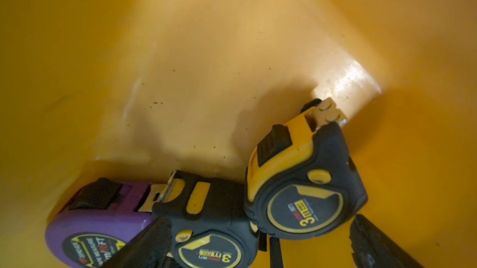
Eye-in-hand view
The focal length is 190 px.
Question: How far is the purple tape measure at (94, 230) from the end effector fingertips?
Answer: 10 centimeters

